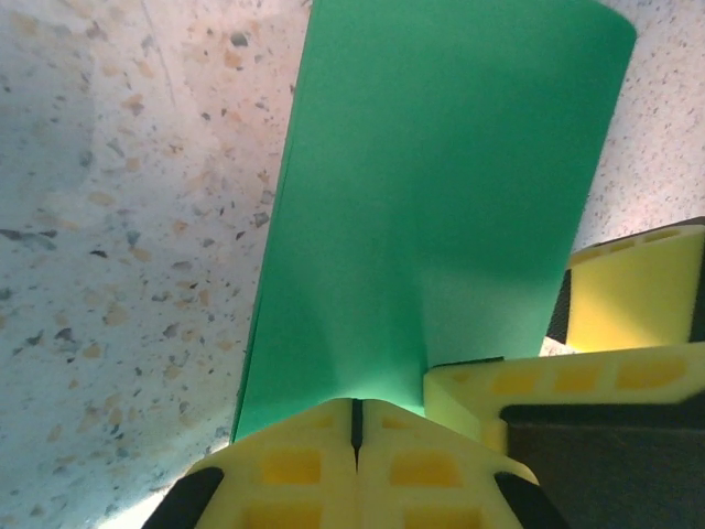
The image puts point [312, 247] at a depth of 9.1 centimetres.
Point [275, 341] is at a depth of 9.2 centimetres.
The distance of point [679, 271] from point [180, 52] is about 14.9 centimetres.
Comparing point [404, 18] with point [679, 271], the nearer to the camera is point [404, 18].
